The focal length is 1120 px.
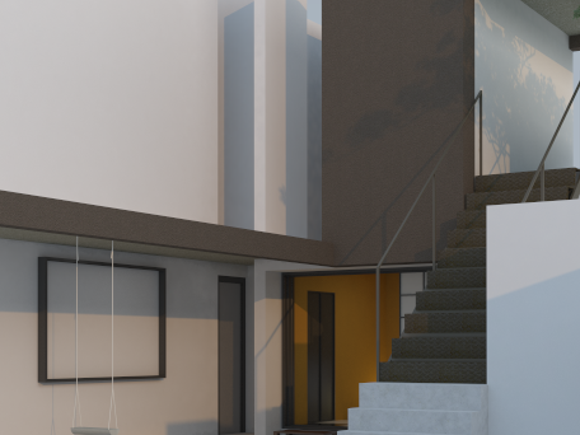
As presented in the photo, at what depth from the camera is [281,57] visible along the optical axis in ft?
46.7

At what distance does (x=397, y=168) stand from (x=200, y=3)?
3.59 meters

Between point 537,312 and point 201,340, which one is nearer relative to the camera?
point 537,312

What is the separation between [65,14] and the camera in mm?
12196

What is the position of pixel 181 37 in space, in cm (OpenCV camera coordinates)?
(-131, -215, 1388)

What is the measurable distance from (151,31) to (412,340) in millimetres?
5318

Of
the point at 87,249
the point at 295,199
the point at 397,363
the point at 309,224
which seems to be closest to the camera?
the point at 397,363

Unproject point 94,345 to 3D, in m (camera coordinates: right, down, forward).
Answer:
(-2.12, 1.38, 12.15)

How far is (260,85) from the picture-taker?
13914 mm

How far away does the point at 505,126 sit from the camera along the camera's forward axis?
13.1 metres

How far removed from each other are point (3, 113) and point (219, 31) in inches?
184

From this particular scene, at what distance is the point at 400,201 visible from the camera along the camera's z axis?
1238 cm

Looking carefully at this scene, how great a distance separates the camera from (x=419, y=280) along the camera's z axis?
42.7ft

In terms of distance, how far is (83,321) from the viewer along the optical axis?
12.0 metres

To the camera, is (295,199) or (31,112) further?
(295,199)

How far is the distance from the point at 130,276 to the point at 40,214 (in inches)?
153

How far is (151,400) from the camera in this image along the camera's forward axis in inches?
508

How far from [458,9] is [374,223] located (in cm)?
244

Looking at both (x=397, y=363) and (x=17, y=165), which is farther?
(x=17, y=165)

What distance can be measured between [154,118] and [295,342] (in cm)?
326

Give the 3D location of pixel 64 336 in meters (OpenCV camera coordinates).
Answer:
(-2.37, 1.25, 11.76)

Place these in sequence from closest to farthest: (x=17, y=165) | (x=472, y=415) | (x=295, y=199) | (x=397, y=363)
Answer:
(x=472, y=415), (x=397, y=363), (x=17, y=165), (x=295, y=199)

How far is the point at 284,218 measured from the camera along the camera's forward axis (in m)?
14.0
